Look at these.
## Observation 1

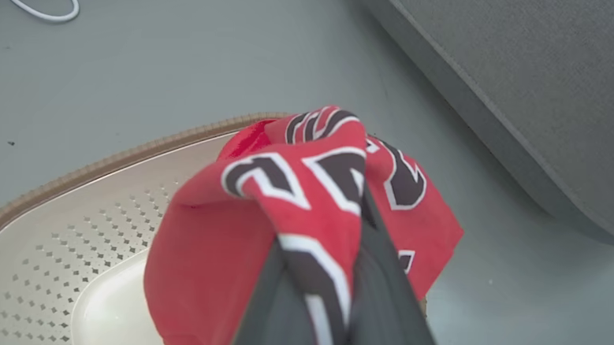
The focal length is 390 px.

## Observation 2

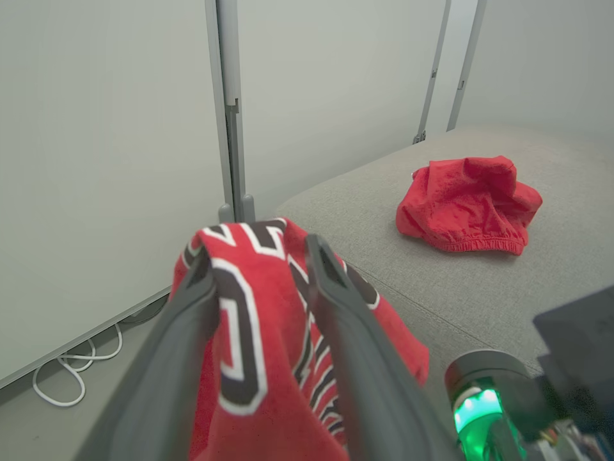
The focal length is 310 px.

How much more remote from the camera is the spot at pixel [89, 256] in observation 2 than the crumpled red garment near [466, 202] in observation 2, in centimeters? 13.6
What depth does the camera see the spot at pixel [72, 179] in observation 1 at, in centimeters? 29.4
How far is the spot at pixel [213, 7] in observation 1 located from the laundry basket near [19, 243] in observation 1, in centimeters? 44.2
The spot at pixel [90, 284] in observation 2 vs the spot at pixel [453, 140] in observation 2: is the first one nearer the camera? Yes
